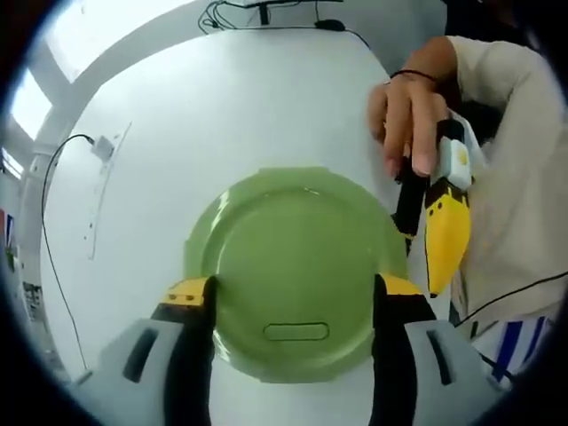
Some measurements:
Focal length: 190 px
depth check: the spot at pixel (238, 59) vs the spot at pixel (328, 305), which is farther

The spot at pixel (238, 59) lies farther out.

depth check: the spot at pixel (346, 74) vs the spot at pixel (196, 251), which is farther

The spot at pixel (346, 74) lies farther out.

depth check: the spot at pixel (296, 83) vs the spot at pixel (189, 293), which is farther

The spot at pixel (296, 83) lies farther out.

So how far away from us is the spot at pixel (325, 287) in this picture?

It's roughly 4.5 inches from the lens.

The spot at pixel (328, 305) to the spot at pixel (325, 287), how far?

Straight line: 0.5 inches.

